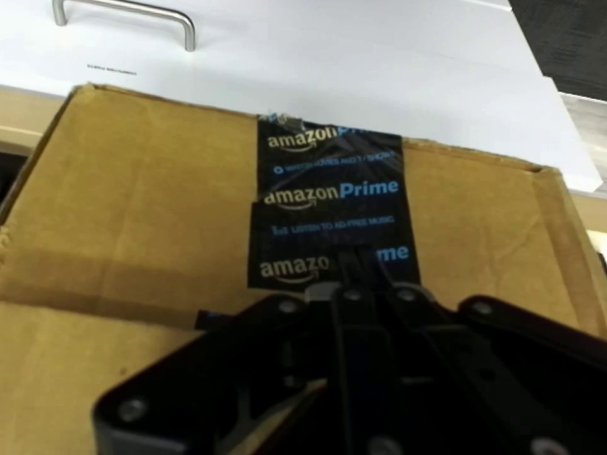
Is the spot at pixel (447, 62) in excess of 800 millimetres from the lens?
Nope.
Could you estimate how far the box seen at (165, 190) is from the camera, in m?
0.178 metres.
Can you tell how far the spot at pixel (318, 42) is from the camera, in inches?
16.7 inches.
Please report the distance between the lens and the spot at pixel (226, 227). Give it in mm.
175 millimetres.
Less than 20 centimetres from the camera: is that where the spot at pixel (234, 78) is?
Nope.
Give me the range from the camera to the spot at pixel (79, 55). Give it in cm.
34.0 centimetres.
